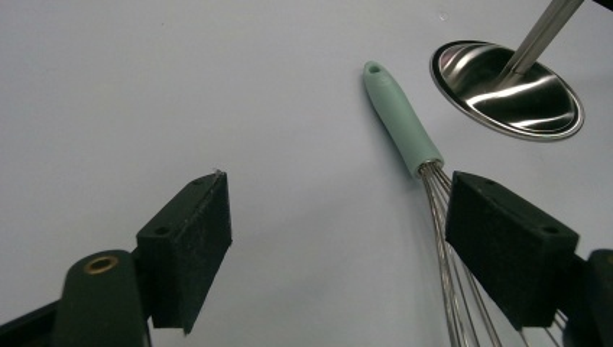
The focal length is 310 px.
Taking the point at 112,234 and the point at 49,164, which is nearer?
the point at 112,234

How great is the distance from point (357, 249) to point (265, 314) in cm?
6.2

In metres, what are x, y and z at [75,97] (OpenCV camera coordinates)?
(-0.165, -0.054, 0.223)

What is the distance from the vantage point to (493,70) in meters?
0.30

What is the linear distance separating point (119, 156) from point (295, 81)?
0.476ft

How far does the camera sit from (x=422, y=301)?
16.8 cm

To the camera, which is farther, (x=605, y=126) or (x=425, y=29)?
(x=425, y=29)

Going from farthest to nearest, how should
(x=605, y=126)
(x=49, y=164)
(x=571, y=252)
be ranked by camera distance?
1. (x=605, y=126)
2. (x=49, y=164)
3. (x=571, y=252)

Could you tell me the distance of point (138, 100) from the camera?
0.23 metres

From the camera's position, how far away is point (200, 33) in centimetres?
29.0

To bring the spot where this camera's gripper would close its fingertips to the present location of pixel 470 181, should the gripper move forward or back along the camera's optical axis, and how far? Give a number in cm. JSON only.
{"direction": "back", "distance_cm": 2.2}

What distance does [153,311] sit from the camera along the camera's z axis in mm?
69

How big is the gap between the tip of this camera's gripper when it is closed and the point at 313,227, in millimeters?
78

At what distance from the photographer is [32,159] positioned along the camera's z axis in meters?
0.19

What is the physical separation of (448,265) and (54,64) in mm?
315

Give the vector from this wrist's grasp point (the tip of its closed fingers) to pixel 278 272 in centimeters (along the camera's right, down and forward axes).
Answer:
(-2.5, 4.7, 5.5)

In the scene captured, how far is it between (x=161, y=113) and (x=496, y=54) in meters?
0.32

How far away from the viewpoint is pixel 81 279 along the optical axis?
2.35 inches

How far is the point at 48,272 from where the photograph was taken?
0.500ft

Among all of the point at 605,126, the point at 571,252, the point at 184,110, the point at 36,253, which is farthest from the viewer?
the point at 605,126

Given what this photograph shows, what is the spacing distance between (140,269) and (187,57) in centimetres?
24.2

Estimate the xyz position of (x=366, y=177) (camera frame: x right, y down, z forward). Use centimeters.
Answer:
(4.2, 0.3, 21.3)

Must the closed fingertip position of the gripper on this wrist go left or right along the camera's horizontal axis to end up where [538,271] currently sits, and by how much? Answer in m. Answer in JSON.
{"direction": "right", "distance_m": 0.040}

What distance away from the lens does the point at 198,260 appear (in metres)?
0.08

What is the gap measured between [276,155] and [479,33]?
30.3 centimetres

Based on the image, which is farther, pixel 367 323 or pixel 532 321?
pixel 367 323

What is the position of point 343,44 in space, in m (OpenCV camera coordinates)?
(0.038, -0.128, 0.309)
